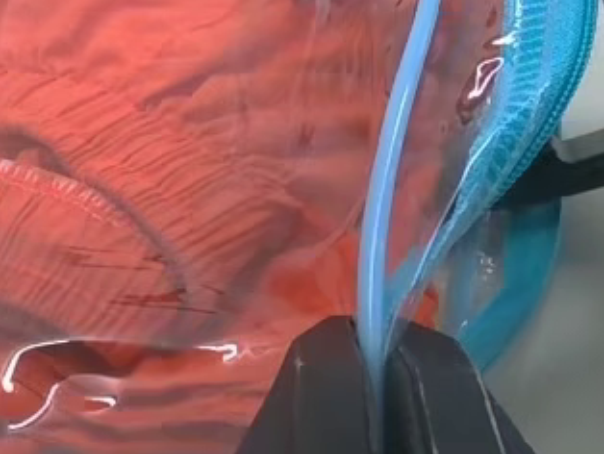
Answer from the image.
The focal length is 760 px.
pixel of the open blue zip: [535, 39]
